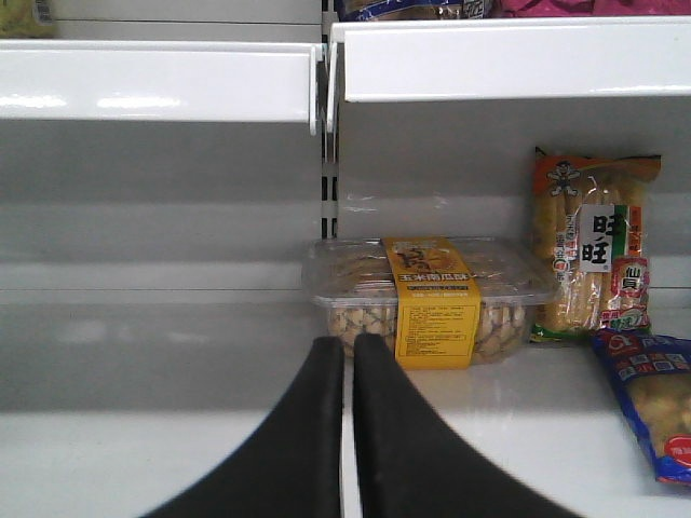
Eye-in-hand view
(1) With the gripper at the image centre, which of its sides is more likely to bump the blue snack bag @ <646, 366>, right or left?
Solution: right
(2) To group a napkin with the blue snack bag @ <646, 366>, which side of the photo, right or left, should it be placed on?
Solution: right
